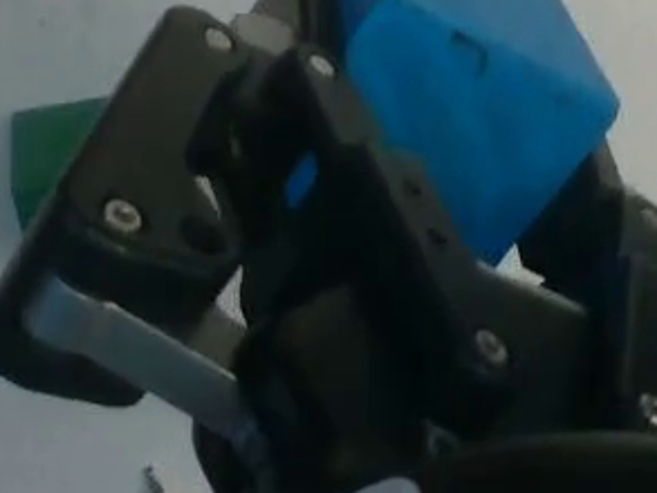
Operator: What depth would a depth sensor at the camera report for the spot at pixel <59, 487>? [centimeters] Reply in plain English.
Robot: The depth of the spot at pixel <59, 487> is 57.7cm.
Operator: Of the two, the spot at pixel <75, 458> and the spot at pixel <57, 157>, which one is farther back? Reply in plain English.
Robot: In terms of distance to the camera, between the spot at pixel <75, 458> and the spot at pixel <57, 157> the larger belongs to the spot at pixel <75, 458>.
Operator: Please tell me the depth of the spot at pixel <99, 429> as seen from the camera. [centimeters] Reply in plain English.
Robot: In this image, the depth of the spot at pixel <99, 429> is roughly 56.2cm.
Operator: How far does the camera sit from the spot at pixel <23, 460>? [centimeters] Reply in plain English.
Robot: The camera sees the spot at pixel <23, 460> at a depth of 56.5cm.
